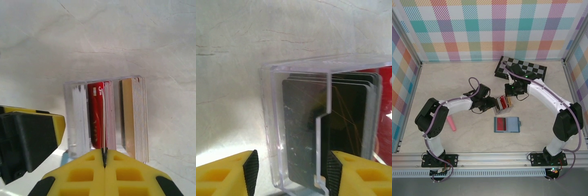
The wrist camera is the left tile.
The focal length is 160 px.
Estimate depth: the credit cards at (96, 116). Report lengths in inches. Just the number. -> 8.0
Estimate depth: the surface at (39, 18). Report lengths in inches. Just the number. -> 10.4
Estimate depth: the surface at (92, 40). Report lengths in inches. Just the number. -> 9.6
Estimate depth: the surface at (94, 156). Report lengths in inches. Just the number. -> 3.2
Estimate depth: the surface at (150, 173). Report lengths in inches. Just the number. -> 2.5
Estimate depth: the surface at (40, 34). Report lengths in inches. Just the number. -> 10.4
